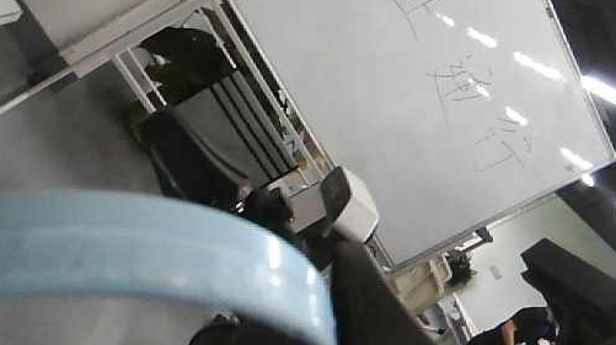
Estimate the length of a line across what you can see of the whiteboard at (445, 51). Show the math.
True size ~ 88.7 cm
Edge pixels: (305, 122), (547, 1)
Size in pixels = sqrt((547 - 305)**2 + (122 - 1)**2) = 271 px
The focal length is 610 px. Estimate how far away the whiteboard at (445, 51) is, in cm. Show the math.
Distance from the camera = focal length * true size / size in pixels = 610 * 88.7 / 271 = 199.7 cm
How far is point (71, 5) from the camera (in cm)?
221.2
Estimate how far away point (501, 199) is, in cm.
216.4
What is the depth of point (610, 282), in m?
1.630
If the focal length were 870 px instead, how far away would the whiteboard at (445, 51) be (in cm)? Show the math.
Distance from the camera = focal length * true size / size in pixels = 870 * 88.7 / 271 = 284.8 cm
